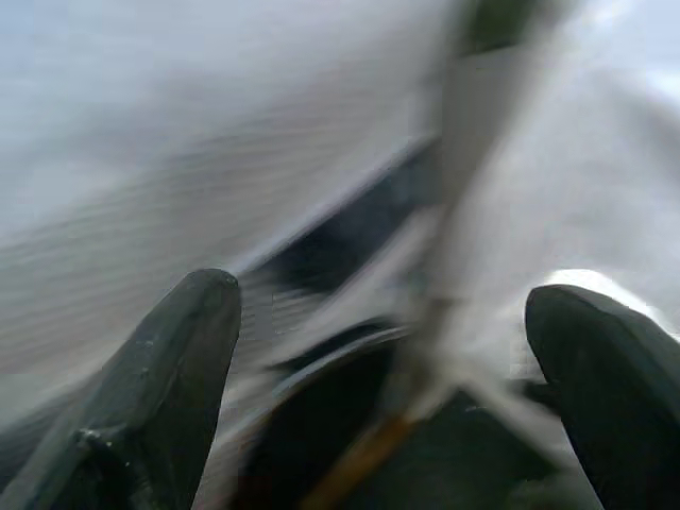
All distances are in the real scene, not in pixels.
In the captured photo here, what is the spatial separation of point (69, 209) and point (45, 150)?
2.4 cm

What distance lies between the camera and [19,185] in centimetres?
13.3

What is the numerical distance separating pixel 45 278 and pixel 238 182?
8.8 centimetres

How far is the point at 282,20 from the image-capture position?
17.3cm

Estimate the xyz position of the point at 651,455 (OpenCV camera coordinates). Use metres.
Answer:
(0.046, 0.030, 0.064)

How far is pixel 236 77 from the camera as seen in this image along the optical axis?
0.169 m

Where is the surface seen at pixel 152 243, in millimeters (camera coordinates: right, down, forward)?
(-86, -5, 185)

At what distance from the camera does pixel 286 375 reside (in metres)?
0.406

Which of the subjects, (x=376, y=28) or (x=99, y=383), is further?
(x=376, y=28)

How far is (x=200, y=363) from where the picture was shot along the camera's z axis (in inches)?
2.85

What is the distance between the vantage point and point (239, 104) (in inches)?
6.98

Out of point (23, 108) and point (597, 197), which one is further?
point (597, 197)

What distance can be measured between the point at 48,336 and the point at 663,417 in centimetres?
20.6

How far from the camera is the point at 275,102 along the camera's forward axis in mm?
193

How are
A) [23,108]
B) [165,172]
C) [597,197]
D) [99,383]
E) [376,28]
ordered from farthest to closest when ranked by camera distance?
[597,197] > [376,28] > [165,172] > [23,108] > [99,383]

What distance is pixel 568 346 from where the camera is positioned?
8.4 centimetres

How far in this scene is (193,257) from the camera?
0.692 ft

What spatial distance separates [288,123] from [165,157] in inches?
2.60

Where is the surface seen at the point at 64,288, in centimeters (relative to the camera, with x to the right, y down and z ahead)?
(-11.3, 1.3, 16.7)

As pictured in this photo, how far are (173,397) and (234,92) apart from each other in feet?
0.467

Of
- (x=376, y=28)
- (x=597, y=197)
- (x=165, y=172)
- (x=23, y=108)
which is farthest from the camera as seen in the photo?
(x=597, y=197)

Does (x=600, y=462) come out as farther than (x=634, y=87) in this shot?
No

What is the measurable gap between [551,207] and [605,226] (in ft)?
0.160
